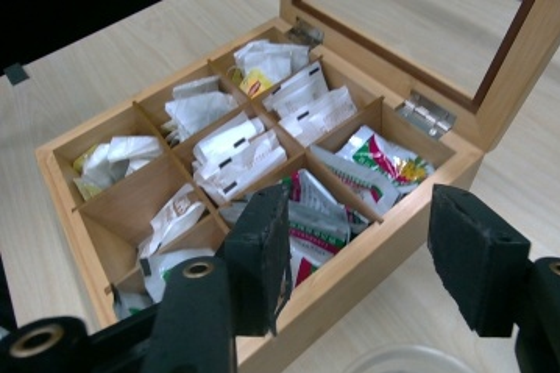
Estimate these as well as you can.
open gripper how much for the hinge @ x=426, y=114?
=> 1.8 centimeters
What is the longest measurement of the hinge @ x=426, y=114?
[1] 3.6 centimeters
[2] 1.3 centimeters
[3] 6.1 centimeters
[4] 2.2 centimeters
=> 1
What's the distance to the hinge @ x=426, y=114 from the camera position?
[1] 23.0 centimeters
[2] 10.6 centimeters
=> 1
